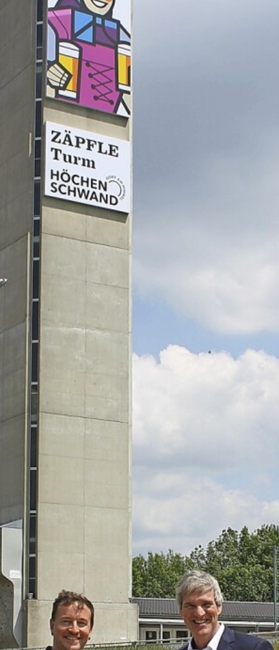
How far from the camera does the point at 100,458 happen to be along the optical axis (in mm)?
56113

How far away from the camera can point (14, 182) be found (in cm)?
5909

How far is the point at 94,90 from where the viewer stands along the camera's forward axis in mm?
59589

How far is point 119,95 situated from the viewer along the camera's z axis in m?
60.3

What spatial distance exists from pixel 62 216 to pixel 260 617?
3229 cm

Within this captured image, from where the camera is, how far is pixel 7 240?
58.8 meters

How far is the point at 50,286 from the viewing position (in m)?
56.3

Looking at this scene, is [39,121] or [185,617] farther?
[39,121]

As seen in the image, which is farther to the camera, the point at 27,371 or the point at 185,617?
the point at 27,371

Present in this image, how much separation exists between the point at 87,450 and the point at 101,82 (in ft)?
57.8

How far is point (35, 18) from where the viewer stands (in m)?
59.6

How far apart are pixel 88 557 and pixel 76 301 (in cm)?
1155

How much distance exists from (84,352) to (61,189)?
7.54 metres

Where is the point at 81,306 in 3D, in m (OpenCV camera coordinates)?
(-2.67, -0.85, 57.06)

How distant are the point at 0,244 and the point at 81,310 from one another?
5.57 meters

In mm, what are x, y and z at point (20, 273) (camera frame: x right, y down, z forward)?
(-5378, -2342, 56809)

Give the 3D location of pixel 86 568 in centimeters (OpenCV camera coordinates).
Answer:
(-234, 1082, 5514)

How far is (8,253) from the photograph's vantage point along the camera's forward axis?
192 feet

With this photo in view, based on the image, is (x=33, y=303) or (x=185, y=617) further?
(x=33, y=303)

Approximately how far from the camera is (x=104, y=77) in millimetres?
60128

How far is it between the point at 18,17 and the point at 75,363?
17.4m
